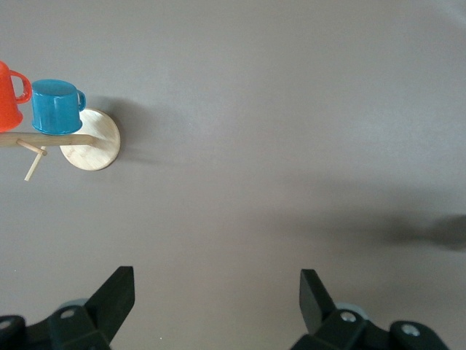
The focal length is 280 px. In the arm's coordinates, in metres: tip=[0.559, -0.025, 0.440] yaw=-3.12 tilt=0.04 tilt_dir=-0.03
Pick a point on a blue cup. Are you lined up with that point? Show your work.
Blue cup: at (59, 102)
Where the gripper would land: (238, 189)
Error right in the picture ≈ -0.278 m
Error up in the picture ≈ 0.163 m
Picture right, in the arm's axes = (cos(yaw), sin(yaw)) = (cos(-3.12), sin(-3.12)) = (-1.000, -0.022)
Picture up, in the arm's axes = (-sin(yaw), cos(yaw)) = (0.022, -1.000)
Move = error right × picture right + error up × picture up = -0.278 × (-1.000, -0.022) + 0.163 × (0.022, -1.000) = (0.282, -0.157) m
New position = tip + move = (0.559, -0.025) + (0.282, -0.157) = (0.841, -0.182) m
Length of the move = √(0.282² + (-0.157)²) = 0.323 m
Lined up (within 0.02 m)? 0.323 ≥ 0.02, so no
